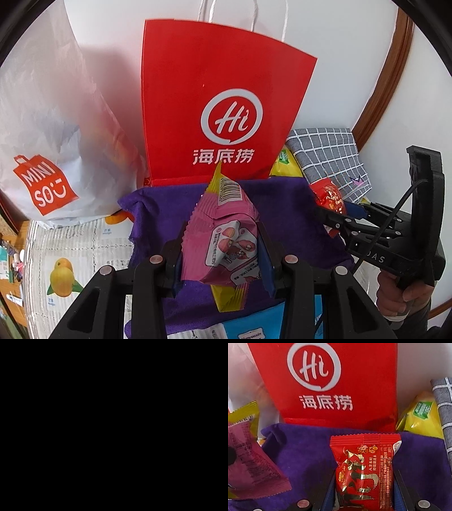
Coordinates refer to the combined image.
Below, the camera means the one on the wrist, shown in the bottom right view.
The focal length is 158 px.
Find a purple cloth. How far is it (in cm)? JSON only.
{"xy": [304, 444], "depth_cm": 29.6}
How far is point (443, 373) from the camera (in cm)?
27.1
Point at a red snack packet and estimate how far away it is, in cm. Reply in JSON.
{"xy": [364, 477], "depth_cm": 9.9}
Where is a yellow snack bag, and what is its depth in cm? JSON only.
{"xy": [422, 415], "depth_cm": 25.6}
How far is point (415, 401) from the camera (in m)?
0.284
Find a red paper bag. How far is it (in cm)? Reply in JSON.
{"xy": [330, 344], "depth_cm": 16.9}
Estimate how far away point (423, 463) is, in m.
0.228
